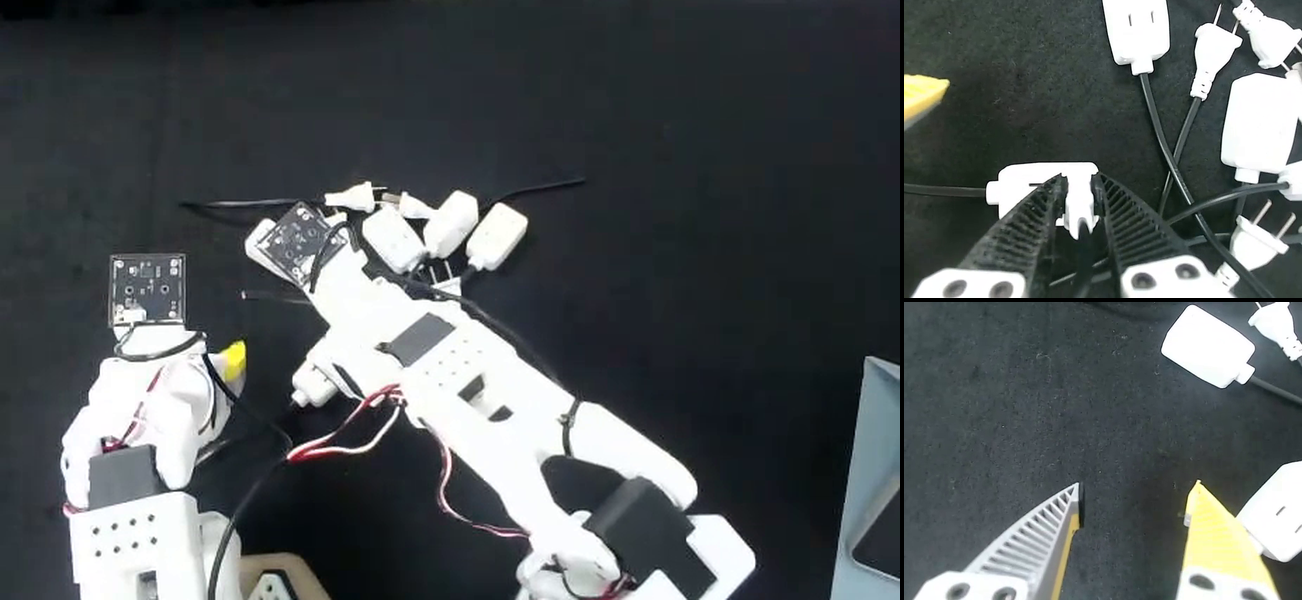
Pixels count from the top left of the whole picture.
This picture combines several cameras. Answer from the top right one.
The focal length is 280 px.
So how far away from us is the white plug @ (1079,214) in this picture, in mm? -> about 120 millimeters
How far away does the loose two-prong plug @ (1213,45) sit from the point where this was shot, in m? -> about 0.154 meters
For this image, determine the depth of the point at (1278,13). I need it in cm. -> about 16.8 centimeters
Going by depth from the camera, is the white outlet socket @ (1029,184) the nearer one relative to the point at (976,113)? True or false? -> true
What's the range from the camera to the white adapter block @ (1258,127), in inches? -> about 5.7 inches
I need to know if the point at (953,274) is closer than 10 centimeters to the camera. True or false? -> true
